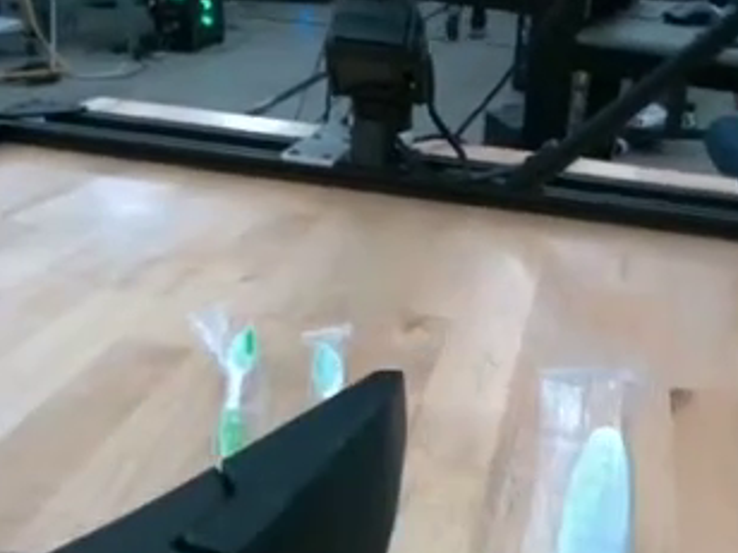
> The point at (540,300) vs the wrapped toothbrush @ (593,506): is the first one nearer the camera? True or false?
False
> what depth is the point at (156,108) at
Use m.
Its depth is about 0.946 m.
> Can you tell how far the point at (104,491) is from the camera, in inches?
I'd say 15.0 in.
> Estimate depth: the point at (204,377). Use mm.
I'd estimate 462 mm.
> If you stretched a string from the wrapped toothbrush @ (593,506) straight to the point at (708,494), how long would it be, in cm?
Straight line: 6.1 cm.
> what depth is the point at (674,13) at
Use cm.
133.2 cm, roughly.
